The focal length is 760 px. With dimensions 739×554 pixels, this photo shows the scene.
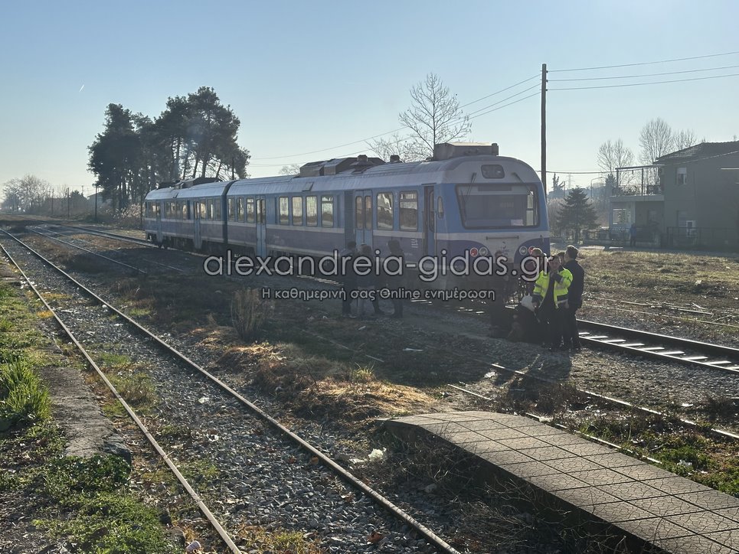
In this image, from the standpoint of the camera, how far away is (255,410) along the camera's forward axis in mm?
9156

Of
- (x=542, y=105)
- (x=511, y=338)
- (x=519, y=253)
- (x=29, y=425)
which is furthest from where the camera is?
(x=542, y=105)

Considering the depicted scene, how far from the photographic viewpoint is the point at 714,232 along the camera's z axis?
42.5m

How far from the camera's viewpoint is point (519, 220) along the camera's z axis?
16.0 m

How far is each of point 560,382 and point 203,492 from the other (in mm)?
5190

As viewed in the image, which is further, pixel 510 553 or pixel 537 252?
pixel 537 252

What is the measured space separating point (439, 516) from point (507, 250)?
10161mm

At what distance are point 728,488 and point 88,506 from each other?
5.16m

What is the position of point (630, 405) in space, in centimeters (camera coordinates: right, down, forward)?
(301, 148, 877)

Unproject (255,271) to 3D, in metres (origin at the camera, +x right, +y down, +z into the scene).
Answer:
(-3.74, -0.19, 24.97)

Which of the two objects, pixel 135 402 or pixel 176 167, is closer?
pixel 135 402

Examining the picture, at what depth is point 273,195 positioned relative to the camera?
78.7ft

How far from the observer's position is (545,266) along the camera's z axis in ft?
48.9

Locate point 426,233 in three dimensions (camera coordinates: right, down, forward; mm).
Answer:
(1201, -905, 15922)

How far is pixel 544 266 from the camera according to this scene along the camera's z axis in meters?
14.5

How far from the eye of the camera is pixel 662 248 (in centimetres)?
4063

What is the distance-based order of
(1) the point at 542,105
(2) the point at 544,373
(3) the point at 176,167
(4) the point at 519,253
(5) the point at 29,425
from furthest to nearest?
(3) the point at 176,167
(1) the point at 542,105
(4) the point at 519,253
(2) the point at 544,373
(5) the point at 29,425

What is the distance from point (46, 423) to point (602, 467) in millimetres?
5822

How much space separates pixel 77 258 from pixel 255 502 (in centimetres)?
2868

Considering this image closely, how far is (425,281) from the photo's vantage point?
1617 cm

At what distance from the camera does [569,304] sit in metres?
12.2

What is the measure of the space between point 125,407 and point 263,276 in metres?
15.1

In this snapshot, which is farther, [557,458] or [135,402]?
[135,402]
